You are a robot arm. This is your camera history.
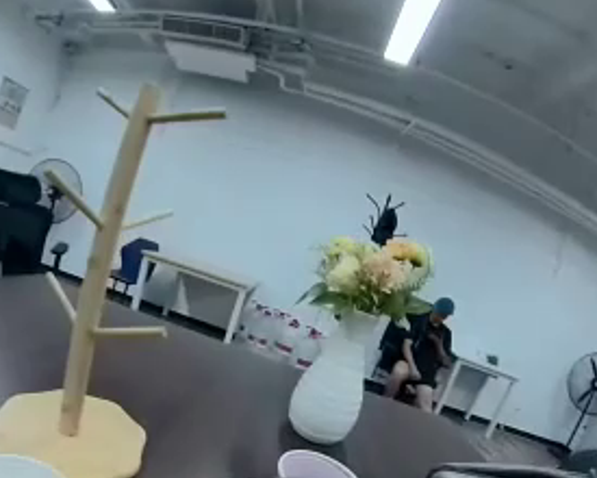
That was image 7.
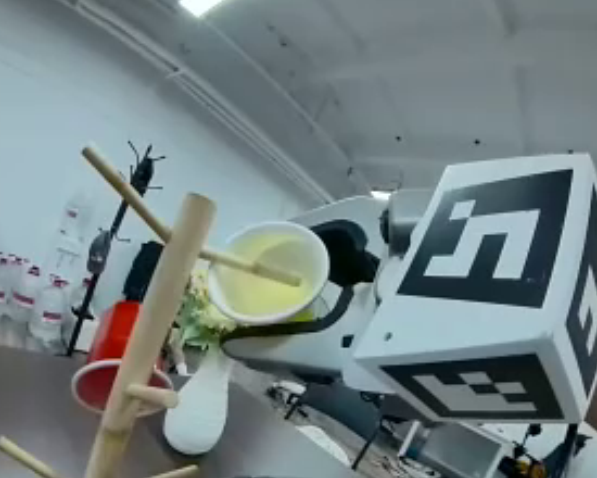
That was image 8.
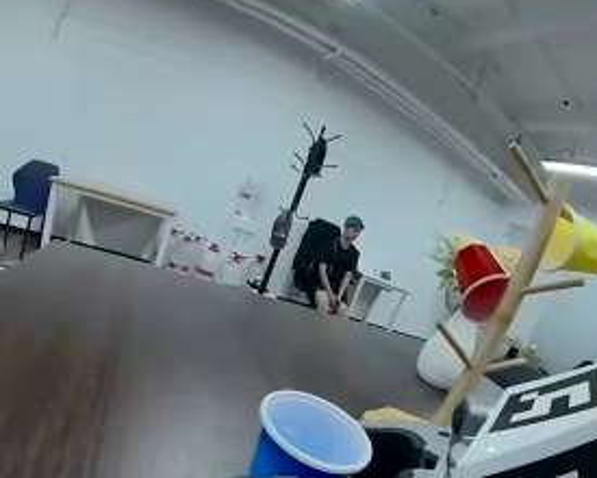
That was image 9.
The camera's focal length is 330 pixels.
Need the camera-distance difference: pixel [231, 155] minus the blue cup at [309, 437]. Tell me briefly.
About 317 centimetres further away.
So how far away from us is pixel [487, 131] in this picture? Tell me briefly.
The camera is 444 centimetres from pixel [487, 131].
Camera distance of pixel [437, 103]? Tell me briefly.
408 centimetres.
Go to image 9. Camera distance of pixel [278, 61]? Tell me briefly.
The depth is 342 centimetres.
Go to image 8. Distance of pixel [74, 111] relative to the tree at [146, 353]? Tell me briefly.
Looks like 344 centimetres.
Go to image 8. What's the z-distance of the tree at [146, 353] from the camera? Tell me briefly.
The camera is 16 centimetres from the tree at [146, 353].
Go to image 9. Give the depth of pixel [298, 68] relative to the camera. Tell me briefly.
352 centimetres from the camera.
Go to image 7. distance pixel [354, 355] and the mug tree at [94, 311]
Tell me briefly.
My estimate is 34 centimetres.
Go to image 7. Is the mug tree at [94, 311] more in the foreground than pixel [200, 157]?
Yep.
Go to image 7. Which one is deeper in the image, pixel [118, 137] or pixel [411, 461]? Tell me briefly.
Pixel [118, 137] lies farther out.
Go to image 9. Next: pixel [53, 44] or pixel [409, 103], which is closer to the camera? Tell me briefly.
Looks like pixel [53, 44].
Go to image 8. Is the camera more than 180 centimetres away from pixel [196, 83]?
Yep.
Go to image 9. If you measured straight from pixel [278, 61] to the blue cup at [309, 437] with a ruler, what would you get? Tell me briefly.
Roughly 381 centimetres in a straight line.
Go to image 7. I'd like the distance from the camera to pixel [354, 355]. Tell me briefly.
43 centimetres or so.
